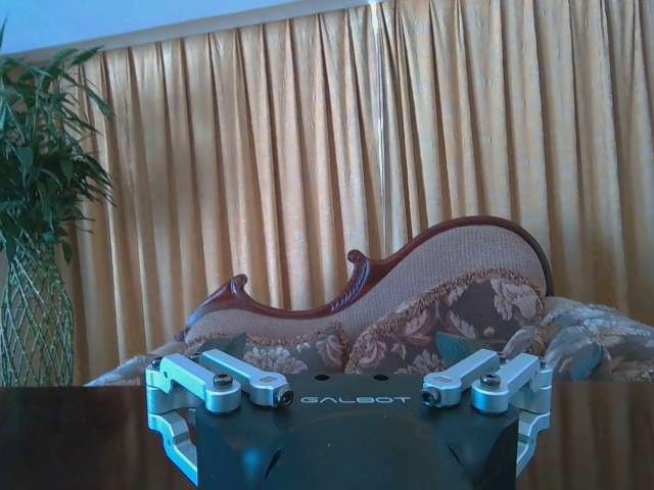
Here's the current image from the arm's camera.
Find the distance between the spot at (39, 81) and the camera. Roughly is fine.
203 cm

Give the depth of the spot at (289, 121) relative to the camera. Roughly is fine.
237 cm

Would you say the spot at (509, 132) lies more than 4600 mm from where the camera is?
no

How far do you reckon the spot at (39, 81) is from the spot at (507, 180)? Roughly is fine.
253 cm

